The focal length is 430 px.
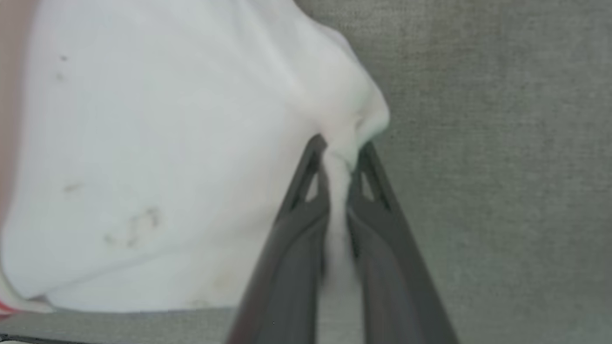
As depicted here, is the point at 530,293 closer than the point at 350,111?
No

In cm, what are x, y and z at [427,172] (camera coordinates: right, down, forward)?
(4.1, 0.0, 14.1)

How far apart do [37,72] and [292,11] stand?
79 mm

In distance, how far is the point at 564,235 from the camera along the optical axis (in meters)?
0.143

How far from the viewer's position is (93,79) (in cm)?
12.9

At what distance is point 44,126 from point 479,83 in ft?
0.444

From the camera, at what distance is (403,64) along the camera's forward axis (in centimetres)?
13.1

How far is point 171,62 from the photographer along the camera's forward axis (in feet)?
0.403

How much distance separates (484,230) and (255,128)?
86mm

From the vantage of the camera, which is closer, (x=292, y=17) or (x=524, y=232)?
(x=292, y=17)

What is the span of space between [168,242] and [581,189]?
0.441 feet

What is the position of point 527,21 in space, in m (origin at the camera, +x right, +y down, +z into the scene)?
(0.069, -0.047, 0.124)

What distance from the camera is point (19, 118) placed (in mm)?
130

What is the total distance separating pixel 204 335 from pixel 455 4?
0.145 m

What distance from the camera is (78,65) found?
0.420 ft

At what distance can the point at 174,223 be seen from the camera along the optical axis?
0.131 m

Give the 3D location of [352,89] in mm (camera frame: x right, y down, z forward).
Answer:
(12, -22, 112)

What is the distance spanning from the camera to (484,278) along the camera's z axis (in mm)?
151

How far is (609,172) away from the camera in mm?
135

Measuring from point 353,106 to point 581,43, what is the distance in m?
0.078
